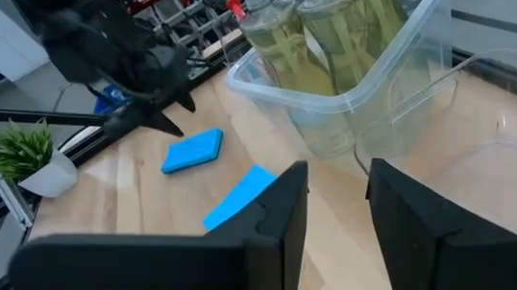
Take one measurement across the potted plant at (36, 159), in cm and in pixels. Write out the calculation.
Actual size ≈ 12.6 cm
Endpoints: (36, 128), (36, 193)
Size in pixels = 193 - 128 = 65 px
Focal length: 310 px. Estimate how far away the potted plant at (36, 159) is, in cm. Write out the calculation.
Depth = focal length * actual size / size in pixels = 310 * 12.6 / 65 = 60.1 cm
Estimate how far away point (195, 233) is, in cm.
40.9
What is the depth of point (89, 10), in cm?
37.8
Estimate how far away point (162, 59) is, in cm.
42.2
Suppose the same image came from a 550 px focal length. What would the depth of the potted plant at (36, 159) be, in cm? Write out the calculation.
Depth = focal length * actual size / size in pixels = 550 * 12.6 / 65 = 106.6 cm
